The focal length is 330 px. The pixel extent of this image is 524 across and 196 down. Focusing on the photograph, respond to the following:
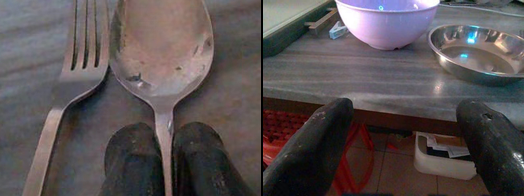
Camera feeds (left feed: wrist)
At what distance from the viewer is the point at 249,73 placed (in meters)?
0.115

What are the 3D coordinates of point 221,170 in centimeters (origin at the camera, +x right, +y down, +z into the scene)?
(2.1, 1.7, 7.3)

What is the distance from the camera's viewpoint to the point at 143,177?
6.9 cm

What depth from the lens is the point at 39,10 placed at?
18.4cm

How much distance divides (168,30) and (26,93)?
0.208 ft

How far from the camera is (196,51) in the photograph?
0.420ft

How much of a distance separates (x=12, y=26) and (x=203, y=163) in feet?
0.467

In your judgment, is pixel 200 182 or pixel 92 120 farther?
pixel 92 120

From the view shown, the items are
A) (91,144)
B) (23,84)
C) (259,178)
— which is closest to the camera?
(259,178)

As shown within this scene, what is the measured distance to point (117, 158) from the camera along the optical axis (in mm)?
81

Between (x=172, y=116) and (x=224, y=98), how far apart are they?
0.062 feet

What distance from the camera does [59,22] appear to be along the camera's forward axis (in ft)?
0.552

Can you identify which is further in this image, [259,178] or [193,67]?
[193,67]

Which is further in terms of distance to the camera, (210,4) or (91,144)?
(210,4)

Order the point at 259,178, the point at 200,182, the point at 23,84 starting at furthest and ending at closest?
the point at 23,84 > the point at 259,178 > the point at 200,182

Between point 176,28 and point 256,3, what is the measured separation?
0.036 m

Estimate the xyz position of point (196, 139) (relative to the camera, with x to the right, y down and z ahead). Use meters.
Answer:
(0.019, 0.012, 0.091)

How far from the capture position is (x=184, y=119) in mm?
108

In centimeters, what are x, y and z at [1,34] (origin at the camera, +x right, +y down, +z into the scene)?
(-6.9, -3.4, 17.7)

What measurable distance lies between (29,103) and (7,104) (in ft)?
0.034

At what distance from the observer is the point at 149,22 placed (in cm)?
13.1

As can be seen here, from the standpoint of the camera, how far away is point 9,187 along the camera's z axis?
107 millimetres

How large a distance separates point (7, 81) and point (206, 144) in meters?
0.098
